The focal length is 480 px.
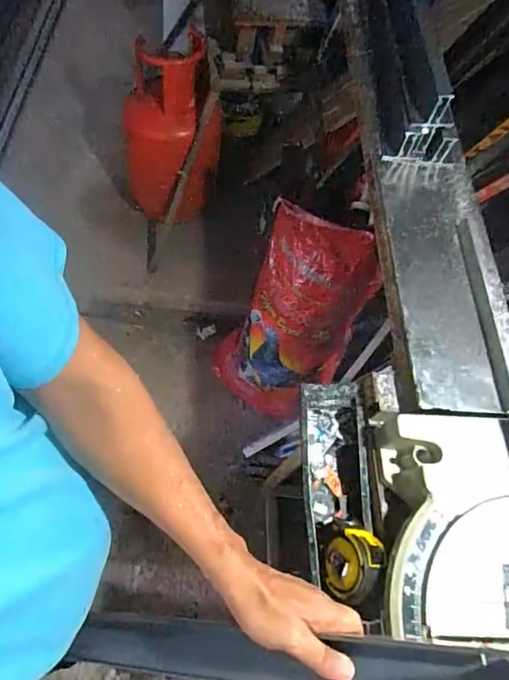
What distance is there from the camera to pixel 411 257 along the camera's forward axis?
723 millimetres

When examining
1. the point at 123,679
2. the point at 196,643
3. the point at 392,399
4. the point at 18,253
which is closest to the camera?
the point at 18,253

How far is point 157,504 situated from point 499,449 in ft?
1.39

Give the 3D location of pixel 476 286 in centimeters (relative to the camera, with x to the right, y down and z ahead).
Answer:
(30.0, -7.5, 70.9)

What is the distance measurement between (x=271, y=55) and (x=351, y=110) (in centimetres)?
32.8

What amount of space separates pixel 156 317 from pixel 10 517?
4.271ft

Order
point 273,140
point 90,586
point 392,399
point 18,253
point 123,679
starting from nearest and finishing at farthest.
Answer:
1. point 18,253
2. point 90,586
3. point 392,399
4. point 123,679
5. point 273,140

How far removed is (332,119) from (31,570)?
139.4 cm

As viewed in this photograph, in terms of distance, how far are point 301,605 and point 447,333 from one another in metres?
0.40

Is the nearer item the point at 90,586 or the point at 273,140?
the point at 90,586

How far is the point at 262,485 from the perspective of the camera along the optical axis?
1.38 m

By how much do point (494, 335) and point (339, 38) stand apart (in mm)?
1000

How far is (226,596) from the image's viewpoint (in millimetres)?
434

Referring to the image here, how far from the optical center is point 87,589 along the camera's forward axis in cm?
40.1

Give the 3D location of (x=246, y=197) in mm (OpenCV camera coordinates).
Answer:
(-35, -468, 1579)

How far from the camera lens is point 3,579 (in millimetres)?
303

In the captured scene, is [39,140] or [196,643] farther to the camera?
[39,140]

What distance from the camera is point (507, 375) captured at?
2.119 feet

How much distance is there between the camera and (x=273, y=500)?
1.38m

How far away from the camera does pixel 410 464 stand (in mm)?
634

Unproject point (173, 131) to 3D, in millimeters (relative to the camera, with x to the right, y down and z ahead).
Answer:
(-245, -617, 1400)

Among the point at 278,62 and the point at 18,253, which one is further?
the point at 278,62

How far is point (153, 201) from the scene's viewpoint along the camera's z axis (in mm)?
1602
